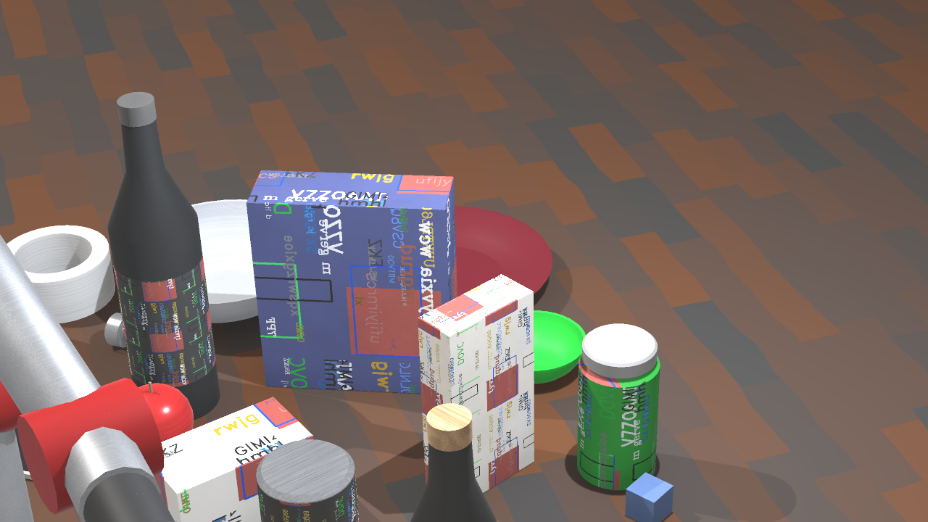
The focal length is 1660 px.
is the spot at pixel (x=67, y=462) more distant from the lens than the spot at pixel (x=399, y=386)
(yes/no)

No

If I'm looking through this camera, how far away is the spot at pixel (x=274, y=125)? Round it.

Estimated at 2.0 m.

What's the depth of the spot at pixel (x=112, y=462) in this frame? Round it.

It's about 1.0 m away.

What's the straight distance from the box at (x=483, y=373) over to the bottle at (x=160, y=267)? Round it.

approx 0.3 m

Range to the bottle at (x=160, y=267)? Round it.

Roughly 1.4 m from the viewpoint.

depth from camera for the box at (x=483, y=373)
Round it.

Somewhere near 1.3 m.

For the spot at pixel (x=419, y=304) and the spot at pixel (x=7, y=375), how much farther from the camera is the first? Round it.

Approximately 0.4 m.

